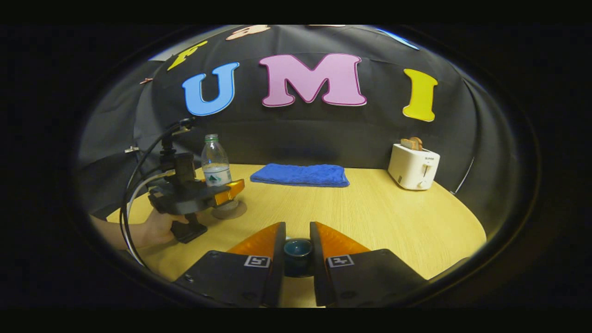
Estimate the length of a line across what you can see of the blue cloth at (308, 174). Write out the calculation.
Actual size ≈ 34.9 cm
Endpoints: (255, 173), (345, 176)
Apparent size = √((345 − 255)² + (176 − 173)²) = 90 px
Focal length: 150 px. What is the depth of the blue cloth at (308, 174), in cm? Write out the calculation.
Distance from the camera = focal length × actual size / apparent size = 150 × 34.9 / 90 = 58.2 cm
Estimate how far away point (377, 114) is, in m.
0.477
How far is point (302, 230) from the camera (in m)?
0.293
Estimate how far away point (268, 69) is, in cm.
46.6
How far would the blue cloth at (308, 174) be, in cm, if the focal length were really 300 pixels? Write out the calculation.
Distance from the camera = focal length × actual size / apparent size = 300 × 34.9 / 90 = 116.3 cm
